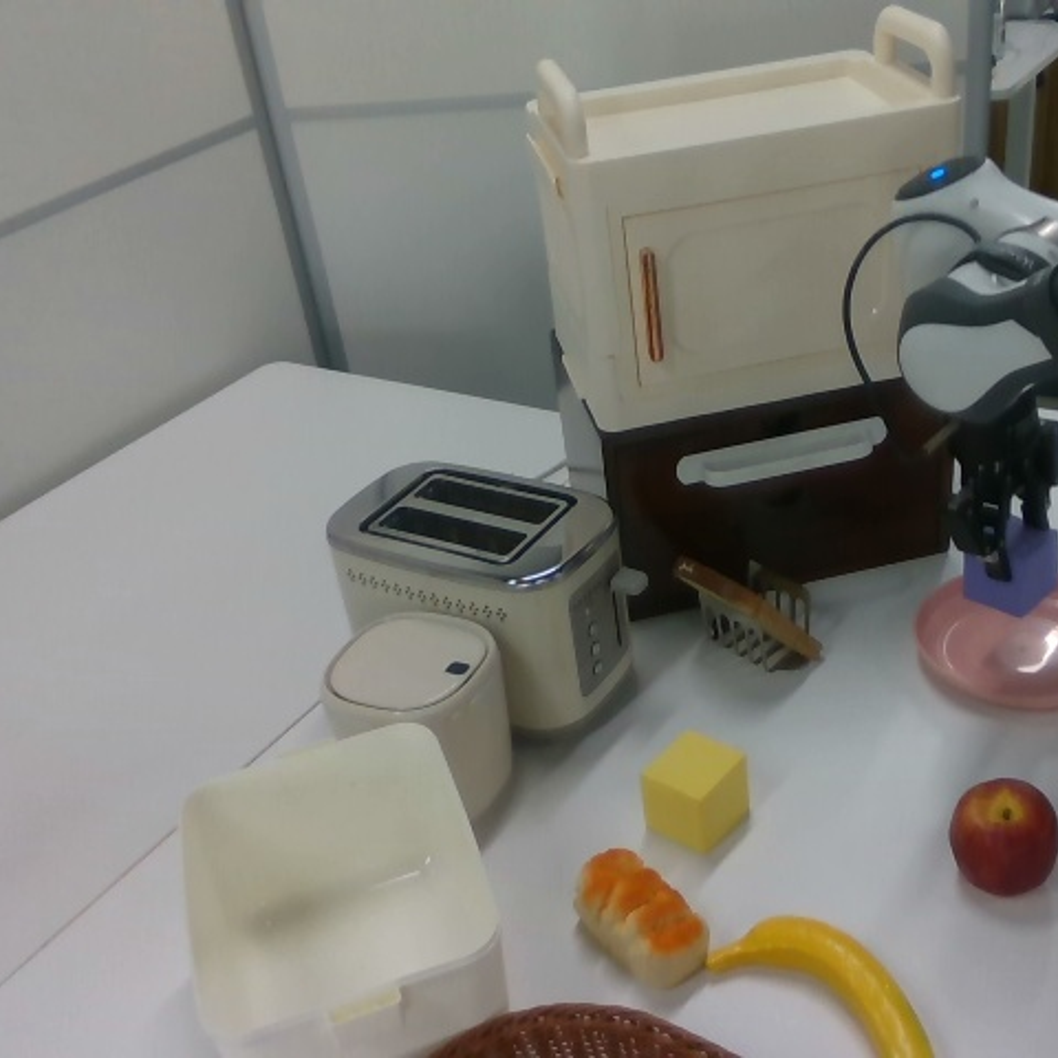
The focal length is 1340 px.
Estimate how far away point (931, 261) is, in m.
0.979
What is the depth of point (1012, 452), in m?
1.067
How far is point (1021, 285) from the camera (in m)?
0.836
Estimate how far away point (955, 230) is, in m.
0.961
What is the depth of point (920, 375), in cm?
91.1
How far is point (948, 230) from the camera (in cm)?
96.2
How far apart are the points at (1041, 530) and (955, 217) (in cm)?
33.1
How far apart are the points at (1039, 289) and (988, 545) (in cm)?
33.6
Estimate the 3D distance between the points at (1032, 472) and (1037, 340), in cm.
30.3
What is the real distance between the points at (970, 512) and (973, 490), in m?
0.020
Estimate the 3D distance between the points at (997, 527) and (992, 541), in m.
0.012
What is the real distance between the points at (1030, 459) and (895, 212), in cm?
25.1
